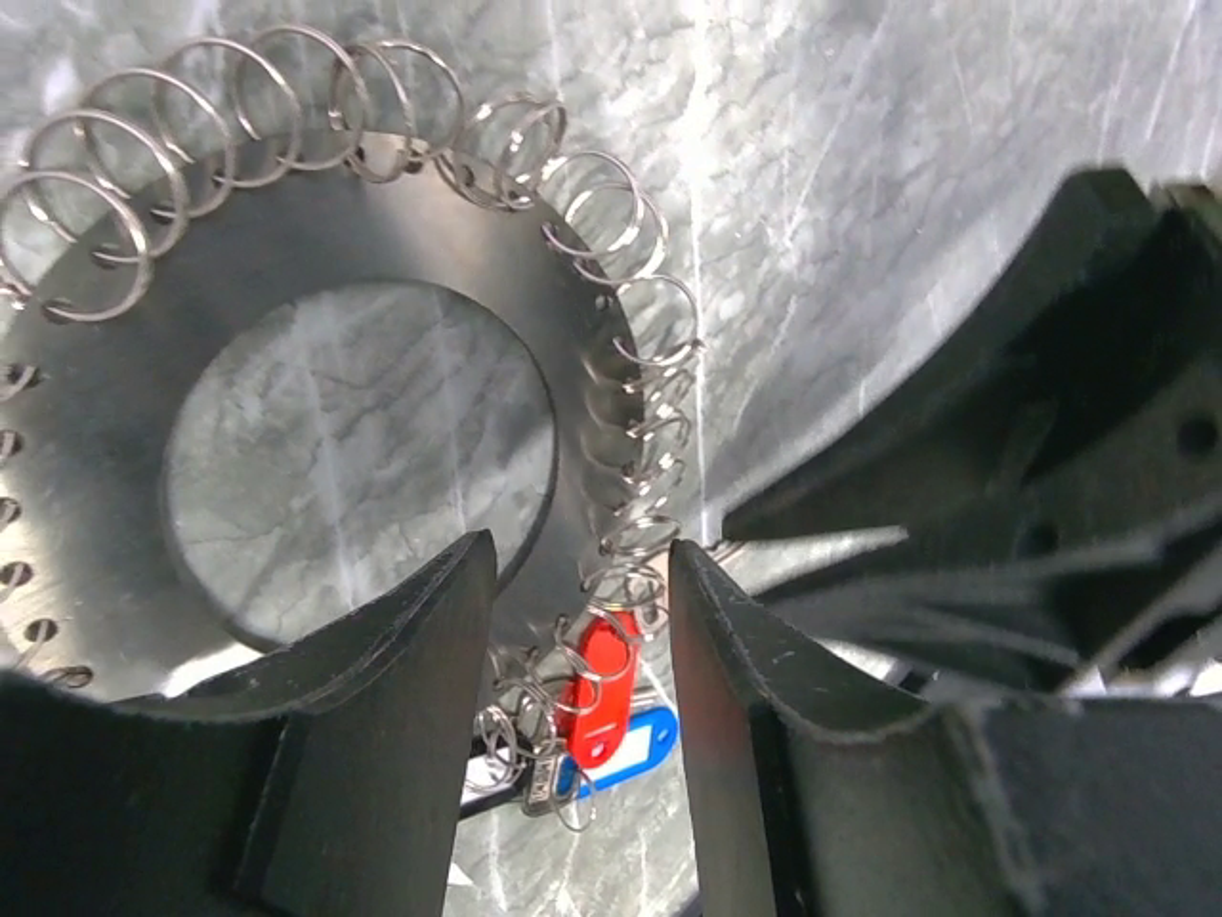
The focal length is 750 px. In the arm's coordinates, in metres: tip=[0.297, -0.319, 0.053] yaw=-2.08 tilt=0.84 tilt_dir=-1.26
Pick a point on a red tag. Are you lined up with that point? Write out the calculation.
Red tag: pixel (596, 730)
Where the gripper would land if lowered straight down: (482, 495)
Error right in the image ≈ 0.033 m
Error up in the image ≈ -0.080 m
Image right, in the arm's axes = (cos(yaw), sin(yaw)) = (cos(-2.08), sin(-2.08)) = (-0.487, -0.873)
Image up, in the arm's axes = (-sin(yaw), cos(yaw)) = (0.873, -0.487)
Move = error right · image right + error up · image up = 0.033 · (-0.487, -0.873) + (-0.080) · (0.873, -0.487) = (-0.086, 0.010) m
Goal = tip + move = (0.297, -0.319) + (-0.086, 0.010) = (0.211, -0.309) m
Length of the move = √((-0.086)² + 0.010²) = 0.087 m
Lined up (within 0.02 m)? 0.087 ≥ 0.02, so no
